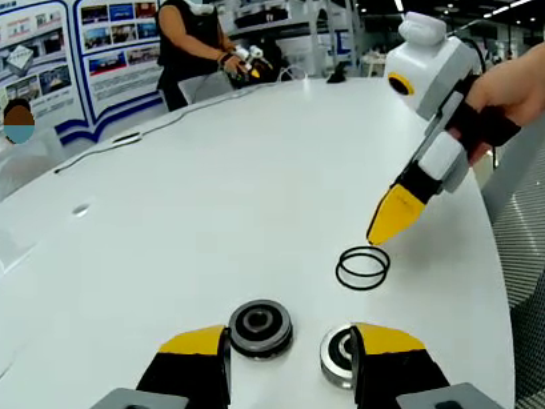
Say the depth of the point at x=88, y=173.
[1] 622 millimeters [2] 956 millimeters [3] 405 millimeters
1
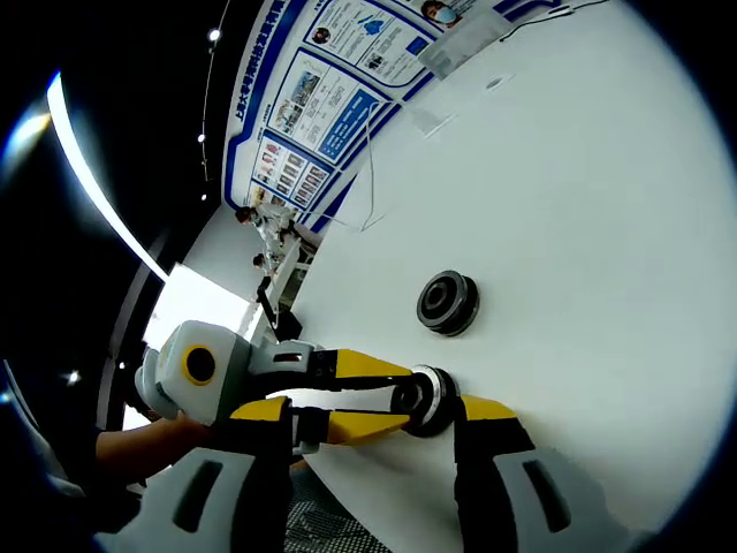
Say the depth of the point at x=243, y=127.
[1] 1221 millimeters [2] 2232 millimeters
2
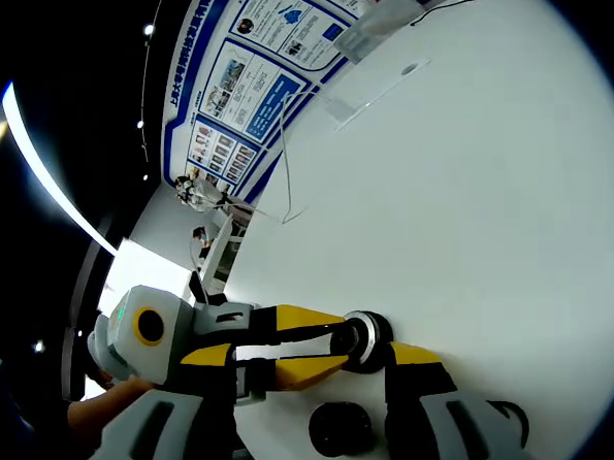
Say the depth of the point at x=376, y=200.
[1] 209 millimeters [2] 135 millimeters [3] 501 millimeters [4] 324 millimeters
1
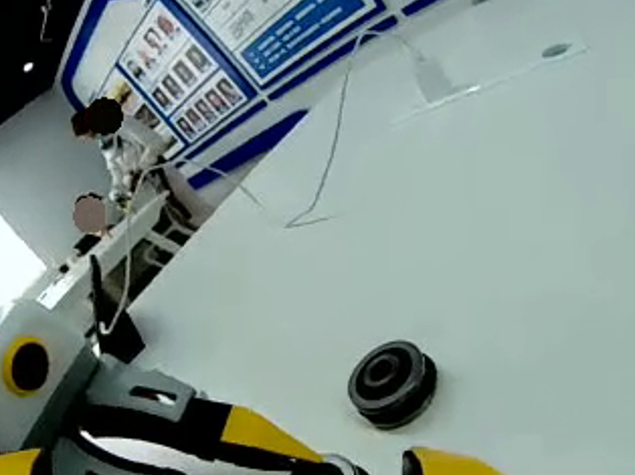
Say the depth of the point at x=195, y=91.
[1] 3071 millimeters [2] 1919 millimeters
1
